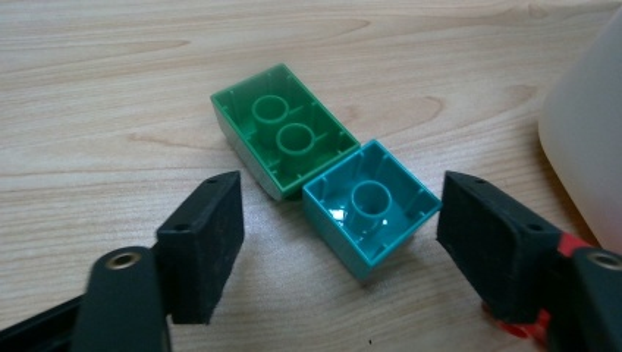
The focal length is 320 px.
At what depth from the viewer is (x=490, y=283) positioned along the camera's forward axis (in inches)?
2.91

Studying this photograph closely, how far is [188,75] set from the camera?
151 mm

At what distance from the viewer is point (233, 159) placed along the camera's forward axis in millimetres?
130

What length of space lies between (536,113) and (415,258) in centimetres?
9.8

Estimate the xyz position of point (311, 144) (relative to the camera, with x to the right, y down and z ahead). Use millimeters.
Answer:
(0, -11, 108)

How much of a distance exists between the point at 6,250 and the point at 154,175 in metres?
0.053

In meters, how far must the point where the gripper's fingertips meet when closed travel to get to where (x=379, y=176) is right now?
0.017

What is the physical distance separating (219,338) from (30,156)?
106 mm

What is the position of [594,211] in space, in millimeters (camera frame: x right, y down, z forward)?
(96, 12, 107)

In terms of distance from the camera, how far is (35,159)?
0.126 meters

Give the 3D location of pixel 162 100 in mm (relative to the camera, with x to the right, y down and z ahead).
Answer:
(-68, -34, 143)

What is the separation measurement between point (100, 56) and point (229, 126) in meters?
0.096

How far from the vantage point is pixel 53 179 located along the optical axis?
0.122 meters

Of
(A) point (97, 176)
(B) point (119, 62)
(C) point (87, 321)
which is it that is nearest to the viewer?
(C) point (87, 321)

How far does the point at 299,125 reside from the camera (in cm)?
10.8

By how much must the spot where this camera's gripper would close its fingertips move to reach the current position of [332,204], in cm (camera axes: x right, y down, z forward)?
(-0.2, 0.3, 0.1)

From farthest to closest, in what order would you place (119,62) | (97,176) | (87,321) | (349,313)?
(119,62), (97,176), (349,313), (87,321)

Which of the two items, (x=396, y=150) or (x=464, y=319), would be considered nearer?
(x=464, y=319)

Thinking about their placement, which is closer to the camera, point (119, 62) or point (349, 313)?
point (349, 313)

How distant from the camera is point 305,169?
0.371 ft

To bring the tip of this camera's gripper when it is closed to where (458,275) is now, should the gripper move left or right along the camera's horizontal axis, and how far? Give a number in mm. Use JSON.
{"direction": "right", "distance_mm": 42}

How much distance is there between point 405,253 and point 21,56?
198 mm

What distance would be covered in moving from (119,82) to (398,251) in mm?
144

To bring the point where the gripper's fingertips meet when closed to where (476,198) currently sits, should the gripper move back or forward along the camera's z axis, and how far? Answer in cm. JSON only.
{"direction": "back", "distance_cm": 3.6}

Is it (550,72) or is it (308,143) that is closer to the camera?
(308,143)

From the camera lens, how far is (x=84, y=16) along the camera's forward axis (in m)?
0.169

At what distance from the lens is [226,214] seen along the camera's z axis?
0.082 meters
